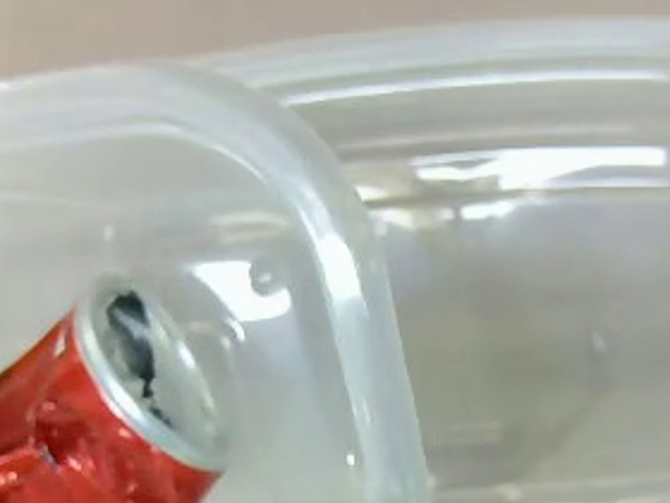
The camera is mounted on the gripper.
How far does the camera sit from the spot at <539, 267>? approximately 320 millimetres
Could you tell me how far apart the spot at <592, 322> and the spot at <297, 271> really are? approximately 112 millimetres
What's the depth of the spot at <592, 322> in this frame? approximately 319 millimetres
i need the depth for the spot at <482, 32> approximately 317 millimetres
